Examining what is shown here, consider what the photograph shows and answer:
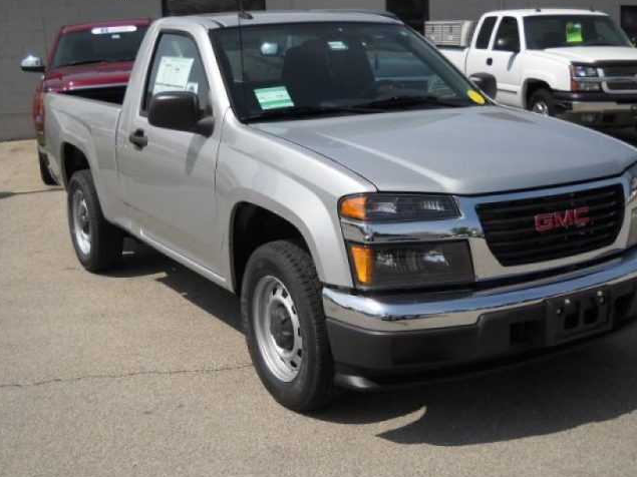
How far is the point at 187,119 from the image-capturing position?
4878mm

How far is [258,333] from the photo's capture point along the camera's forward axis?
4644 mm

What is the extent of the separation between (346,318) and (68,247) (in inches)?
197

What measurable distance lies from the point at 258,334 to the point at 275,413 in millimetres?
405

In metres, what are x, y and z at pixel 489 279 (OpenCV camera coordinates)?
(0.71, 0.17, 3.95)

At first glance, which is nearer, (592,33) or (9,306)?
(9,306)

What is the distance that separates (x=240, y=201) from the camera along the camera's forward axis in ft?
15.3

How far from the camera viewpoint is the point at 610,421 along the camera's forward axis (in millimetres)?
4208

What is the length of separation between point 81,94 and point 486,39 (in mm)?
7496

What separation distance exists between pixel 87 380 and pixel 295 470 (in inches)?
64.3

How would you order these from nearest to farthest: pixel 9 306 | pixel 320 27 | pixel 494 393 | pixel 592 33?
pixel 494 393, pixel 320 27, pixel 9 306, pixel 592 33

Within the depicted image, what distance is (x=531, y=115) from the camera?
17.1 feet

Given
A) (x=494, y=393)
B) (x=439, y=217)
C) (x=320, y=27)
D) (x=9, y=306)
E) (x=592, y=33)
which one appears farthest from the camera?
(x=592, y=33)

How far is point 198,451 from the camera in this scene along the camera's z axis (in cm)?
411

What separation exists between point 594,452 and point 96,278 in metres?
4.40

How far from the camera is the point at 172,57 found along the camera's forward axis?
18.8 ft

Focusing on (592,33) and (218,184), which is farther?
(592,33)

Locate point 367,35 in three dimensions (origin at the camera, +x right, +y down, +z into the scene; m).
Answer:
(0.29, -1.21, 5.63)

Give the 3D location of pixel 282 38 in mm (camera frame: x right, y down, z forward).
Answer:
(-205, -1135, 5356)

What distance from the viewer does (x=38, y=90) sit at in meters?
11.5

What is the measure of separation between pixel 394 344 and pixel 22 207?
7457mm

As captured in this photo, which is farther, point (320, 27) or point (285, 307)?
point (320, 27)

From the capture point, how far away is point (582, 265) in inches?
166
